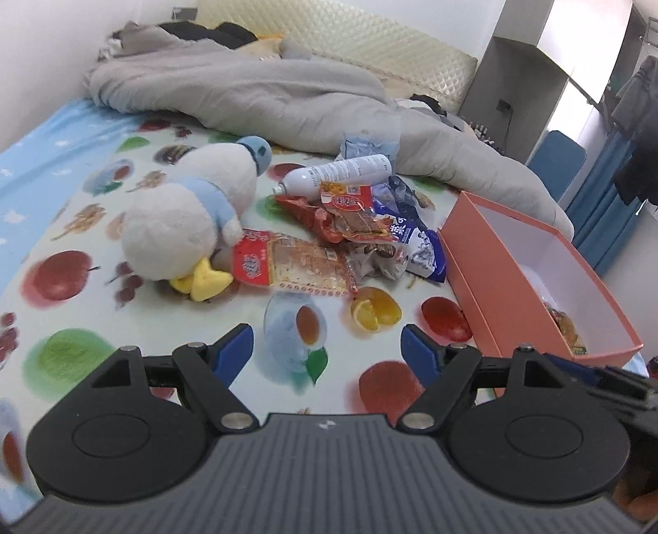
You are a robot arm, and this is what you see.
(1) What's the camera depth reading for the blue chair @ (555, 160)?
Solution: 57 in
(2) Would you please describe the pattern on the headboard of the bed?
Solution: Quilted diamond pattern
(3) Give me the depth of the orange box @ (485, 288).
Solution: 15 in
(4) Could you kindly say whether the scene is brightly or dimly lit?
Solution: Brightly lit
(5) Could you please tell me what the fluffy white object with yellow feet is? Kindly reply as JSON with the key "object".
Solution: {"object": "plush toy"}
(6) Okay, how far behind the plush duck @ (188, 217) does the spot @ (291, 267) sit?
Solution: 5 in
